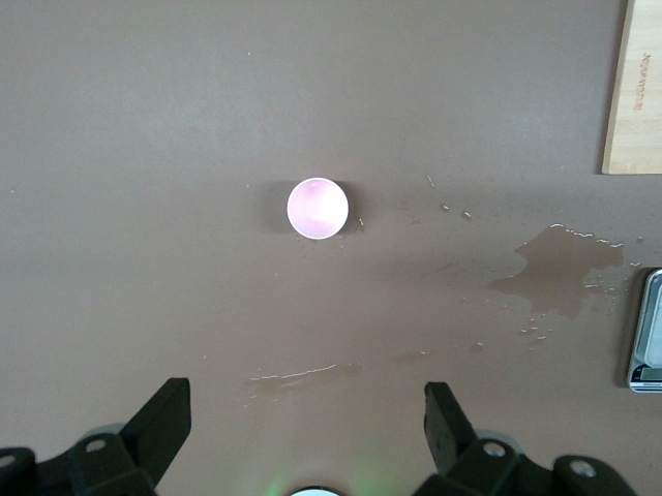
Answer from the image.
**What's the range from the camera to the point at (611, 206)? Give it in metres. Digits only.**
0.579

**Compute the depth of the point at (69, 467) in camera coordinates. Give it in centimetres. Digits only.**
9.8

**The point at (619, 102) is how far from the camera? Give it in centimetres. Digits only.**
53.8

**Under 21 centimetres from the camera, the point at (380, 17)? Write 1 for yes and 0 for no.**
0

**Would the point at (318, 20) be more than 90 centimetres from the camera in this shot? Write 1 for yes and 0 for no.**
0

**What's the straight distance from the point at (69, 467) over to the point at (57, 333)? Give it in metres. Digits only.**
0.661

